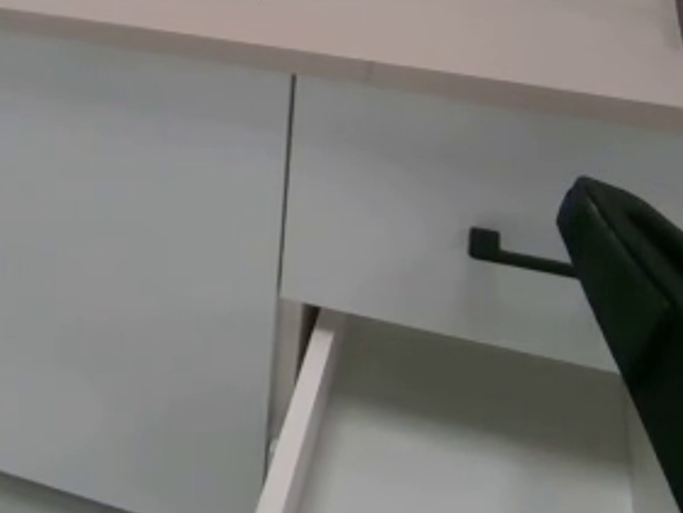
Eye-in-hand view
Relative to the camera, the spot at (147, 117) sits at a depth of 549 mm.
The z-distance from the camera to the spot at (49, 193) is 609 mm.
A string stretched from the spot at (142, 122) to the spot at (638, 18) would measure 339 mm.
The estimated distance from the spot at (49, 193) to the spot at (326, 327) is 252 mm.
The estimated depth of the spot at (110, 96) from the camera is 543 mm.
